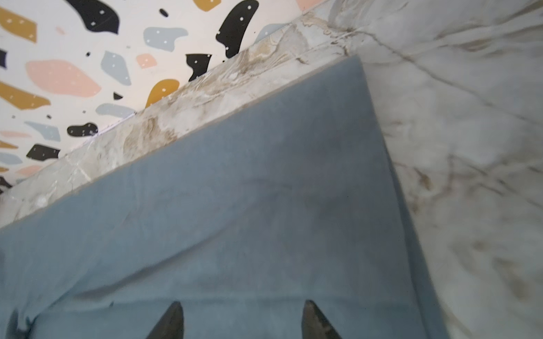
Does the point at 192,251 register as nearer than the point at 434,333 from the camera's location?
No

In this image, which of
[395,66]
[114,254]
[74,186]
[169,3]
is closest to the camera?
[395,66]

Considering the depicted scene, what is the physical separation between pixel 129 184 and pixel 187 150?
7.7 centimetres

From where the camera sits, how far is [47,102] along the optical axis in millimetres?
242

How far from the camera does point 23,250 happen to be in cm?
27.3

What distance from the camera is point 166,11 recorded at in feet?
0.619

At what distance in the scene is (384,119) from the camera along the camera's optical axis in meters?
0.146

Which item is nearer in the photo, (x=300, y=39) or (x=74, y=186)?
(x=300, y=39)

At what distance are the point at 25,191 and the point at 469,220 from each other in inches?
20.19

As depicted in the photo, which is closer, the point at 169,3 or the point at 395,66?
the point at 395,66

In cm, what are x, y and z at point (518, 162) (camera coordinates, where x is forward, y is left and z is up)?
(11.9, -10.9, 0.2)

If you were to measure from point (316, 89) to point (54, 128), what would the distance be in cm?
33.7

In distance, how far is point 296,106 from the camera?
0.171 meters

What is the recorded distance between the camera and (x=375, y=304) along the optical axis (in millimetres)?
123

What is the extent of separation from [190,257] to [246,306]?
56 millimetres

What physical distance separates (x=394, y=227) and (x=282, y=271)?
0.066 metres

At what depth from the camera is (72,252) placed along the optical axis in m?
0.230

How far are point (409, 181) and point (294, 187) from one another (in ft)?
0.203

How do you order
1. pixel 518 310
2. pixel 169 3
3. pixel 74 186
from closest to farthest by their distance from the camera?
pixel 518 310
pixel 169 3
pixel 74 186

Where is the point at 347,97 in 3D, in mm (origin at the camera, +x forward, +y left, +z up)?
(158, -47, 43)

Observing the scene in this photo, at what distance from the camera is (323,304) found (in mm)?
131

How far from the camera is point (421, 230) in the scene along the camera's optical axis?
125 millimetres

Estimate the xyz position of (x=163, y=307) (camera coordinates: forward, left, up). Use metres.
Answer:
(0.168, 0.084, -0.101)
